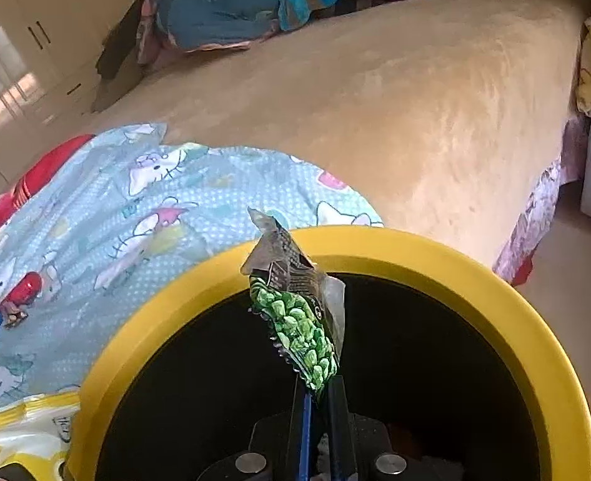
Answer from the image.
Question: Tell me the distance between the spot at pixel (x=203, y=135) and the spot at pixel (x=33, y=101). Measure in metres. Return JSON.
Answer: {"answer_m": 2.560}

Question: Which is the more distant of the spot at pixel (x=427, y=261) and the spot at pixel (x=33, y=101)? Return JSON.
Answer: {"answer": "spot at pixel (x=33, y=101)"}

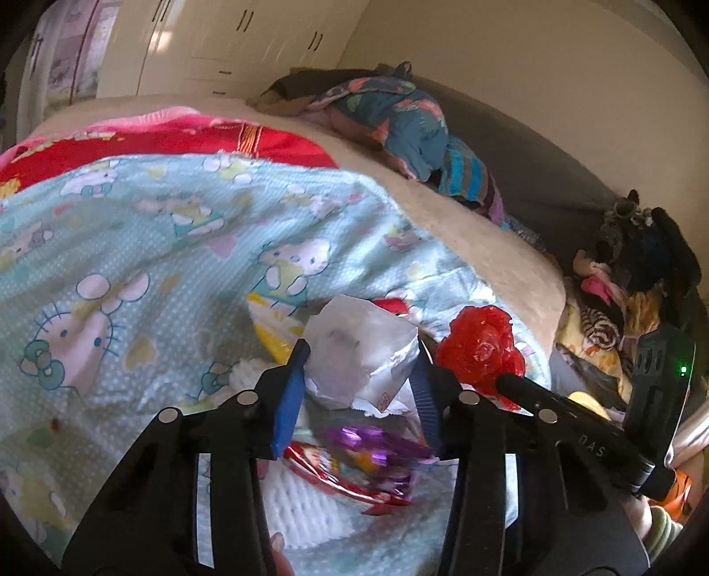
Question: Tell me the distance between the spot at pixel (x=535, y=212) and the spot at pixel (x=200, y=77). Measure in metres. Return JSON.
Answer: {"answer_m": 2.762}

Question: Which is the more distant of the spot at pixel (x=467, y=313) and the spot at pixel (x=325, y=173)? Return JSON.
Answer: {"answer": "spot at pixel (x=325, y=173)"}

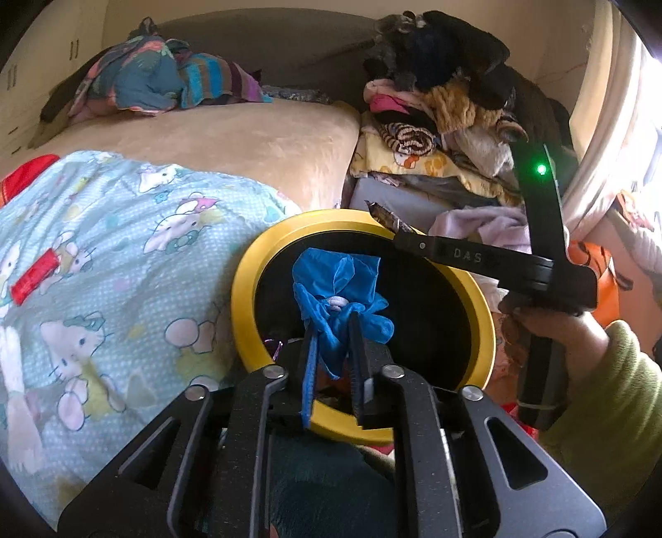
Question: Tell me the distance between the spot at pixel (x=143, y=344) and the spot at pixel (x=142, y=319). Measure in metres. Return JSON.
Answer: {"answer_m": 0.025}

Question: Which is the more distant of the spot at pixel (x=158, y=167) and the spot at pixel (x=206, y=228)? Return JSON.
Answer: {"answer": "spot at pixel (x=158, y=167)"}

